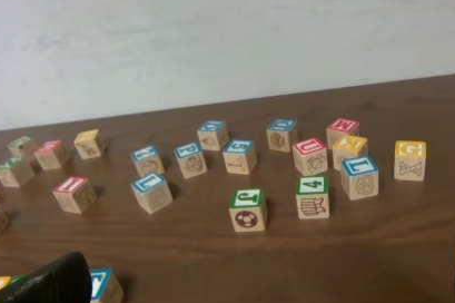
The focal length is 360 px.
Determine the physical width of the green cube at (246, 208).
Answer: approx. 3.3 centimeters
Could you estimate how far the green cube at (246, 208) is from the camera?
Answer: approx. 33.5 centimeters
